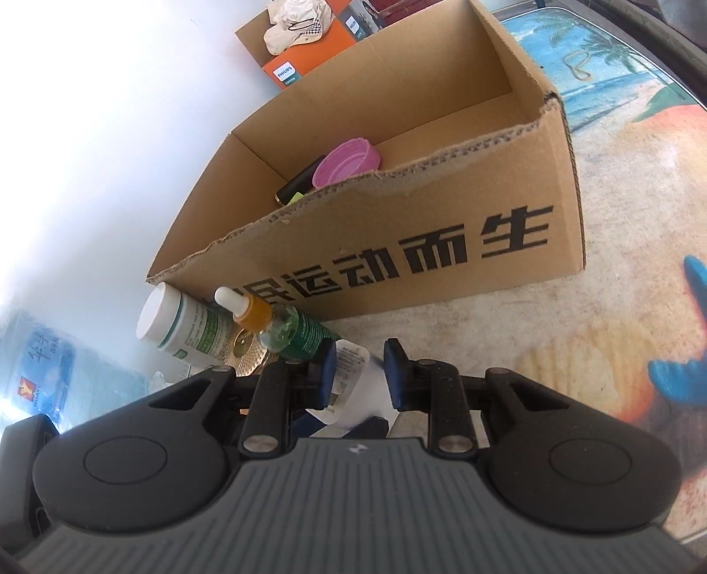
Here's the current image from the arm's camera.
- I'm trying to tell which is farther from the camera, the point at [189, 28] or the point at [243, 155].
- The point at [189, 28]
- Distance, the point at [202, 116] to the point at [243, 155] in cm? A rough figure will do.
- 91 centimetres
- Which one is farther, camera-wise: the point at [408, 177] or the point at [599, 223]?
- The point at [599, 223]
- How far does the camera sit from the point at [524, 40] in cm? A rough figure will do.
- 31 centimetres
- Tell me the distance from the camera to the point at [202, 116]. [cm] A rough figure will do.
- 104 centimetres
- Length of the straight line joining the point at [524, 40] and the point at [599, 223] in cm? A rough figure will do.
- 31 centimetres
